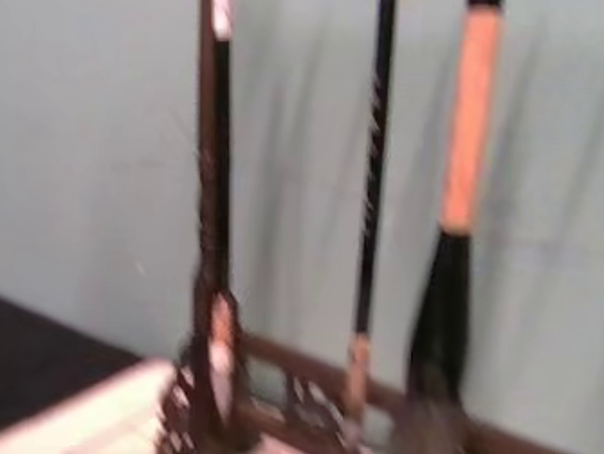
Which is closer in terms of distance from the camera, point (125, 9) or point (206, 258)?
point (206, 258)

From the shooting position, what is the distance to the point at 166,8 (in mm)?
519

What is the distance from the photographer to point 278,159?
1.606 ft

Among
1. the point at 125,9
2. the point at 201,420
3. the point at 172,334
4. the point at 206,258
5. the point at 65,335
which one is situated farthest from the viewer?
the point at 65,335

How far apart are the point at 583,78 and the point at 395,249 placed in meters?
0.143

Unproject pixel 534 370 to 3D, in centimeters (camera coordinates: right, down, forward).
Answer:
(13.0, 8.1, 42.0)

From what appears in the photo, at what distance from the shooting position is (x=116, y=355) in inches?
23.43

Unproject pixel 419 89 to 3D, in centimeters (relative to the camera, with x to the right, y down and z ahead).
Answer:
(6.6, -7.9, 42.6)

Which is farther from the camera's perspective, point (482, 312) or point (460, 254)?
point (482, 312)

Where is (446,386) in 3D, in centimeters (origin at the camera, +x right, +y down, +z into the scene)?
(5.9, 6.7, 30.6)

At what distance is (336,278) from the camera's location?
48.5cm

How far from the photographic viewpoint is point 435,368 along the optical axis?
30.4 cm

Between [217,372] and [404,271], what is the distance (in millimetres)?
137

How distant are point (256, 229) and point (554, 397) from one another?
218 mm

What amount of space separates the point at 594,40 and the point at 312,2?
0.163 m

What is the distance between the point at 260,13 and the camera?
1.553ft

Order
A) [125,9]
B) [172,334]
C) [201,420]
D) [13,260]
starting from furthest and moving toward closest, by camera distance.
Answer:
[13,260]
[172,334]
[125,9]
[201,420]

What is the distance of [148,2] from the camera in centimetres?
52.7

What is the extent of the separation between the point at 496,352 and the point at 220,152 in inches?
7.91

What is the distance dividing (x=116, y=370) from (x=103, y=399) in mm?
48

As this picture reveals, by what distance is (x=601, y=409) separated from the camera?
40.4 centimetres

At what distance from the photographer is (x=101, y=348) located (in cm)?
60.5

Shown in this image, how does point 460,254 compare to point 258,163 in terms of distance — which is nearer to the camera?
point 460,254
